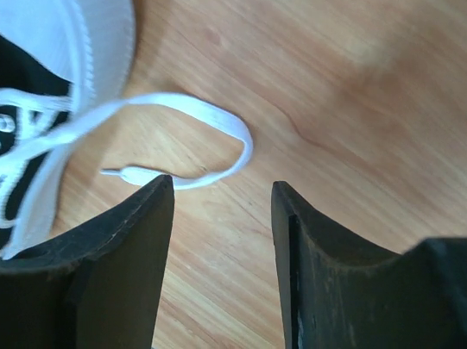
To reach the shoe at (x=22, y=75), the hand has to go left.
The shoe at (x=22, y=75) lies ahead of the gripper tips, along the gripper axis, by 4.0cm.
